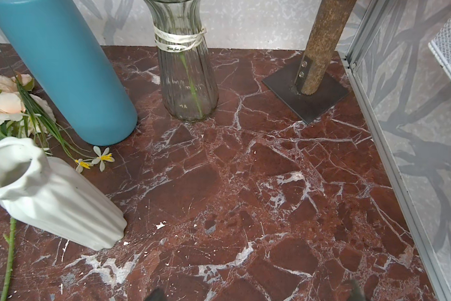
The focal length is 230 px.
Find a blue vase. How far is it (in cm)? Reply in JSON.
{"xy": [87, 74], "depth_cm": 29.7}
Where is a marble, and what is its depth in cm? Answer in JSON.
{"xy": [257, 200], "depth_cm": 38.5}
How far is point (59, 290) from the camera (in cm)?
30.0
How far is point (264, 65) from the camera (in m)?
0.541
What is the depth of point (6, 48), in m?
0.485
